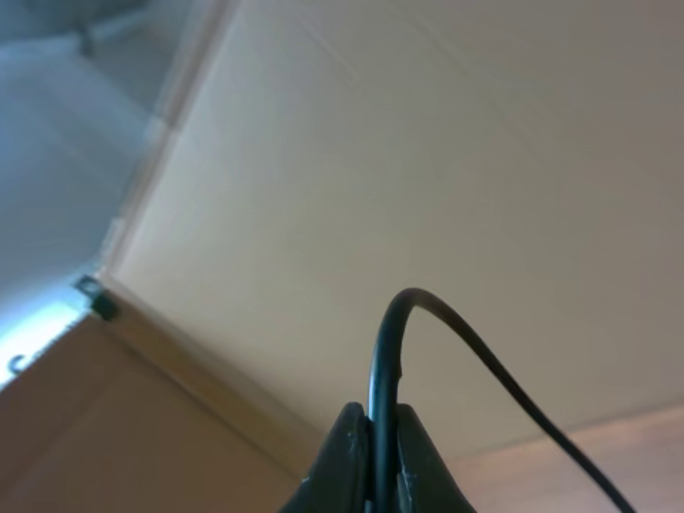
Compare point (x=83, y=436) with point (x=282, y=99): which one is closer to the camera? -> point (x=282, y=99)
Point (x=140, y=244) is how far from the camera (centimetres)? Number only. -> 91.7
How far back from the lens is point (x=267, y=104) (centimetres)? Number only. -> 58.9
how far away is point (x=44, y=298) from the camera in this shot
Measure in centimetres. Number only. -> 232.5
